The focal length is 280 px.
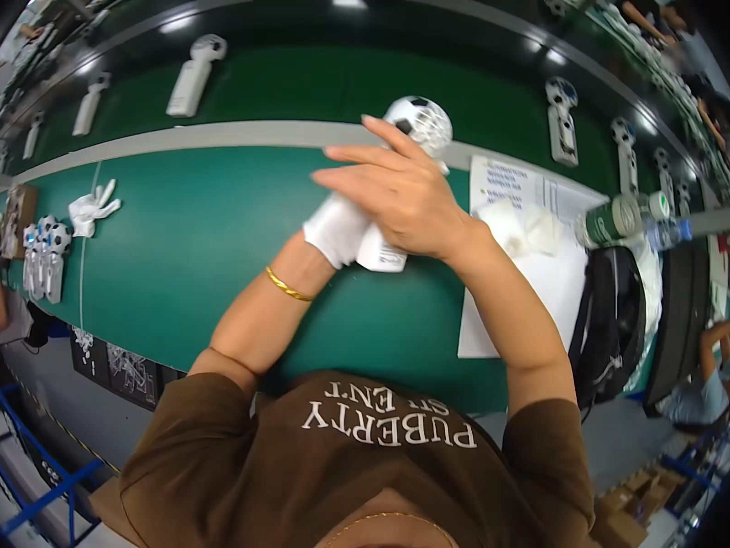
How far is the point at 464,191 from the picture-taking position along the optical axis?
0.355 m

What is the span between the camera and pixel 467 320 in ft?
1.169

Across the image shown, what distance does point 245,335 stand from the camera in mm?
264

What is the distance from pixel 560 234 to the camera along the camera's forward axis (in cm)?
35.9

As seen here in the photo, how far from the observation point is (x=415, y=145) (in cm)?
21.4

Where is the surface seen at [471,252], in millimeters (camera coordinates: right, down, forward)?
(97, -20, 240)

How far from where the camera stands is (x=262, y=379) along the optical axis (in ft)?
1.126

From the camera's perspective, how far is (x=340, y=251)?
26.5cm

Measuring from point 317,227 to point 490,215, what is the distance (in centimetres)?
23.2

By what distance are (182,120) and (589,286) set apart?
738 millimetres

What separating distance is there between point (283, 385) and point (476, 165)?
404mm

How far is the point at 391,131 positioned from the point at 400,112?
0.090 feet

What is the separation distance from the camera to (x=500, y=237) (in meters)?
0.342

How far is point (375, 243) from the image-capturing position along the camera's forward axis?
26.1 cm

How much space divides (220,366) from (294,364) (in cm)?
12.4

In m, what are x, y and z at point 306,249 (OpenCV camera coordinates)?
(-0.056, -0.023, 0.264)

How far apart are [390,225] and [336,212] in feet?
0.172

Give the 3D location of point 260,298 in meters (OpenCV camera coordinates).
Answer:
(-0.105, 0.024, 0.266)
